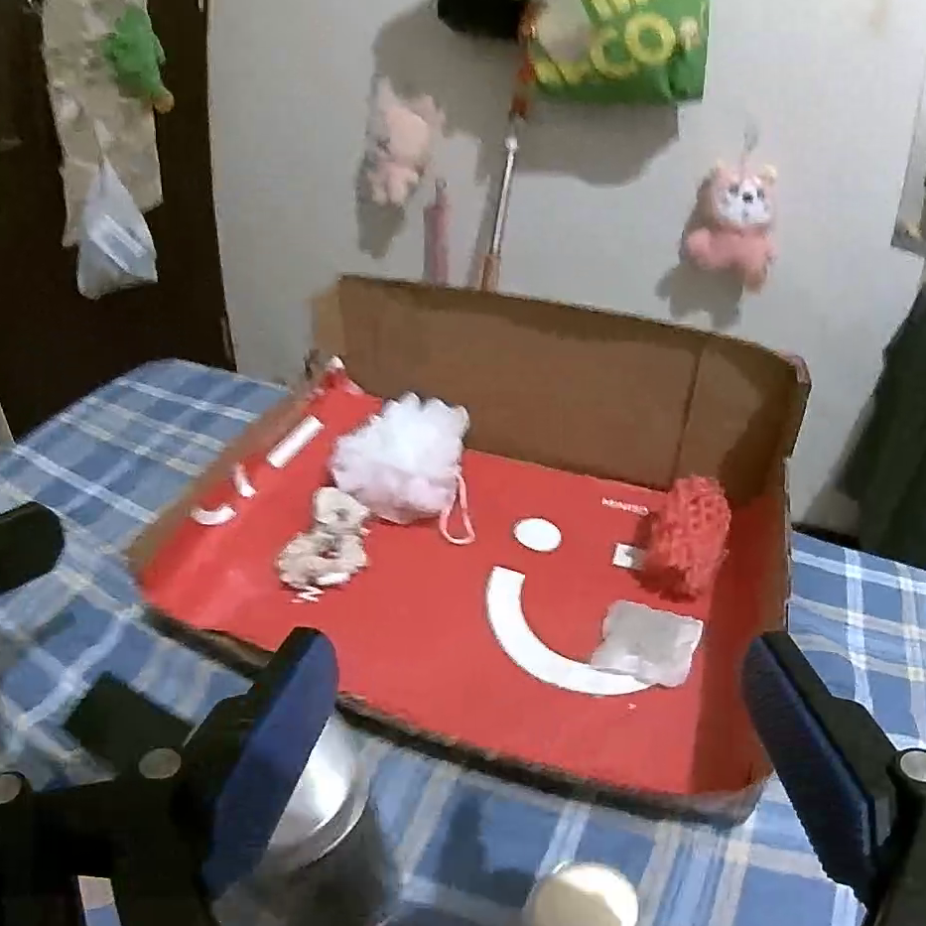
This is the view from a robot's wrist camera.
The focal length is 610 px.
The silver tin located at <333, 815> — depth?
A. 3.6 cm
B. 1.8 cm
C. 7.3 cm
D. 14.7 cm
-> D
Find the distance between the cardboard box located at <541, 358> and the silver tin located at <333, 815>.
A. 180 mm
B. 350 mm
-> B
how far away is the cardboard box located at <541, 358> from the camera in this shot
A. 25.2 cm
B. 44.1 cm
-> B
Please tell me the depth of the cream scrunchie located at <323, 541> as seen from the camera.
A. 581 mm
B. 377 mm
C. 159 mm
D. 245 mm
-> B
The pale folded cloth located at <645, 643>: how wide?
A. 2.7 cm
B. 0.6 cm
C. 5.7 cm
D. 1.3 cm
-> C
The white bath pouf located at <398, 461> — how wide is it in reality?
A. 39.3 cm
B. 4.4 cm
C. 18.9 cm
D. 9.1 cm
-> D
